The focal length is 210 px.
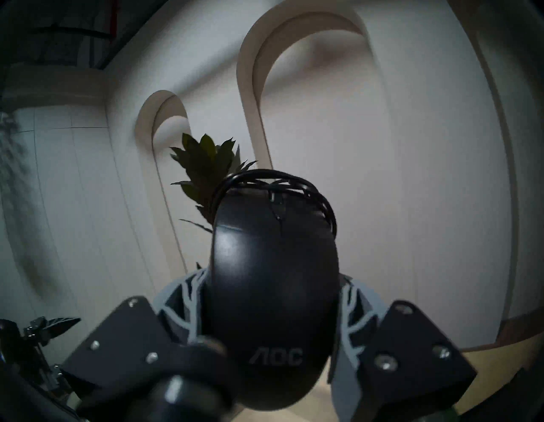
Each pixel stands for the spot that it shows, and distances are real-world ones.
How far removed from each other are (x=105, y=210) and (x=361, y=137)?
2353mm

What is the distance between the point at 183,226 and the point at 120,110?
1.38 meters

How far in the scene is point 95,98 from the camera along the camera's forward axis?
1828 mm

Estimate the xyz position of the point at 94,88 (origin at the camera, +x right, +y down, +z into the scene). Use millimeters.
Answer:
(-1873, -1292, 1809)

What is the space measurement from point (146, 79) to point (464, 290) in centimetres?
277.2

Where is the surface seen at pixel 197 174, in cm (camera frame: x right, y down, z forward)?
(-38.3, -18.7, 108.4)

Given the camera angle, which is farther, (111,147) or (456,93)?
(111,147)

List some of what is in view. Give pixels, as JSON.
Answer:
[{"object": "black AOC mouse", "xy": [274, 282]}]

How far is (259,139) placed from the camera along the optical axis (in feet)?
4.49

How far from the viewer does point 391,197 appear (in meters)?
1.14

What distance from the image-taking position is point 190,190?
118.5cm

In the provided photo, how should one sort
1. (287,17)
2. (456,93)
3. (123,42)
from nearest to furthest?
(456,93), (287,17), (123,42)

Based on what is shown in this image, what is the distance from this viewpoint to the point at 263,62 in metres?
1.34

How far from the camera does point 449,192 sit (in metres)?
0.86

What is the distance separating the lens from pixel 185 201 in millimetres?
1941

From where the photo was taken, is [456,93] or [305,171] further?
[305,171]

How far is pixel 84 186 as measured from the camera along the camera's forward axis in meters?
1.73

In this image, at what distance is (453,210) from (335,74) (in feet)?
3.24
